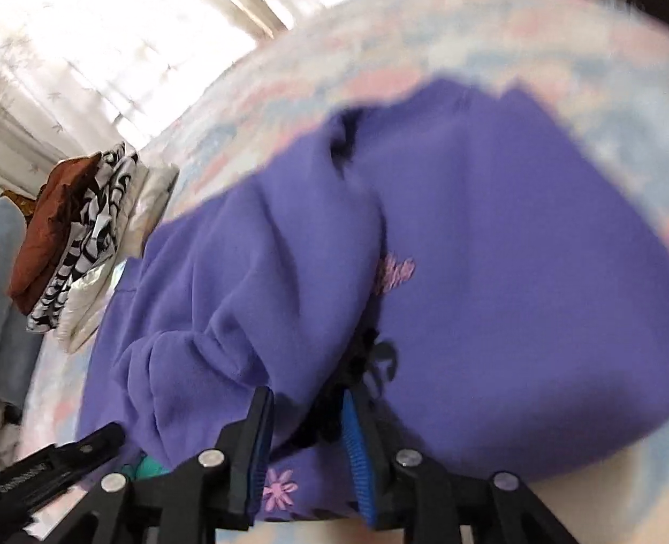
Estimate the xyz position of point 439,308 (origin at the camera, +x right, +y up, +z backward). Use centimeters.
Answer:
(4.7, -1.5, -14.2)

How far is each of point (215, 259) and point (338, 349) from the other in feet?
0.35

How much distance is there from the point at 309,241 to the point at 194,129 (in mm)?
675

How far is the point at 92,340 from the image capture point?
41.9 centimetres

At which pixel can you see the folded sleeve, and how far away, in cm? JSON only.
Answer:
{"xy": [264, 284], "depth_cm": 15.3}

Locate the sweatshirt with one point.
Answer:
[547, 274]

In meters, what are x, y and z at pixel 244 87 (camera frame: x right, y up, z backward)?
(-0.194, 0.431, -0.653)

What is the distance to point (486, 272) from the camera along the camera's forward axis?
0.14 metres

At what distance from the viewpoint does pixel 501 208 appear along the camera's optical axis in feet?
0.51

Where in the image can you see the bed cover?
[654, 119]

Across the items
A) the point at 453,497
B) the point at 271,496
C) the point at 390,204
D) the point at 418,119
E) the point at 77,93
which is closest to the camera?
the point at 453,497

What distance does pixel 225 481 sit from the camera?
0.221 feet

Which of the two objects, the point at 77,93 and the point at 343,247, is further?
the point at 77,93

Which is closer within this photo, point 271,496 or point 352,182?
point 271,496

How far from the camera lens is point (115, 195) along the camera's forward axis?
0.41 metres

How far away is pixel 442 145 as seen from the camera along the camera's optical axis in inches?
7.78

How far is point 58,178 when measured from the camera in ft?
1.37

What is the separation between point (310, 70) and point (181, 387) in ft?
1.71

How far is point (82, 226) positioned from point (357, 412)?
44.8 centimetres

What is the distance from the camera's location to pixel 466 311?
0.14 m
